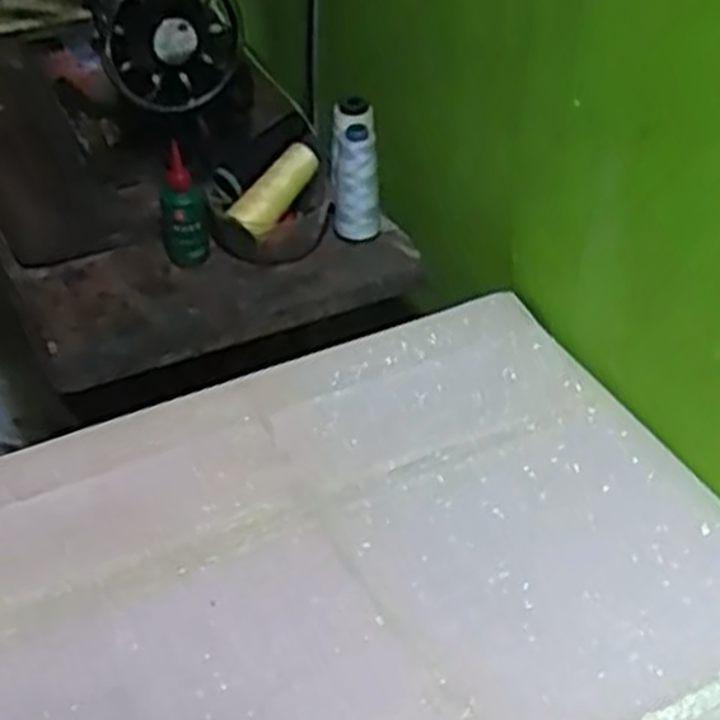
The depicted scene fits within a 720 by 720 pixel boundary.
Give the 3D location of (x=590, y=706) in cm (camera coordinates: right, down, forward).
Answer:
(15.3, 22.9, 62.5)

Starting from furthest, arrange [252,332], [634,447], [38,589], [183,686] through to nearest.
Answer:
[252,332] → [634,447] → [38,589] → [183,686]

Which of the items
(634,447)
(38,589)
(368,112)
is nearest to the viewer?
(38,589)

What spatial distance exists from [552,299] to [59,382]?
1.546 feet

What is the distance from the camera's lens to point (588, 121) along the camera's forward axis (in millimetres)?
820

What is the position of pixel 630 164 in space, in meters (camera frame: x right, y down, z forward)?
(0.208, -0.147, 0.778)

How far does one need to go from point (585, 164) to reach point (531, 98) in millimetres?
111

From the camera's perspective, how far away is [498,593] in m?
0.71

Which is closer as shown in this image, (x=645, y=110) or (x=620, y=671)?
(x=620, y=671)

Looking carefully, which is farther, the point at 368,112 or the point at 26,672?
the point at 368,112

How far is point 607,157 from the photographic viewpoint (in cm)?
80.4

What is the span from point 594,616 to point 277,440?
29.1 cm

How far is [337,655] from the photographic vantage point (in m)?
0.67

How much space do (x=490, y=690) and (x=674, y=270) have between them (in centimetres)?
34.6

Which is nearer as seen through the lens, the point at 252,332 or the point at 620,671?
the point at 620,671

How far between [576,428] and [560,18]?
0.33 m

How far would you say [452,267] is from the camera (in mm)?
1023

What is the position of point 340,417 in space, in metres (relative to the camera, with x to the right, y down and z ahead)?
(-0.017, 0.051, 0.841)

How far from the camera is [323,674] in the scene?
65.3 cm

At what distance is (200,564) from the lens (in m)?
0.73

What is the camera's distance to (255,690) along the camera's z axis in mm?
637

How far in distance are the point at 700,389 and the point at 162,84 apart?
0.63 m

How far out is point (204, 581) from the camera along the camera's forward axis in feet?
2.31
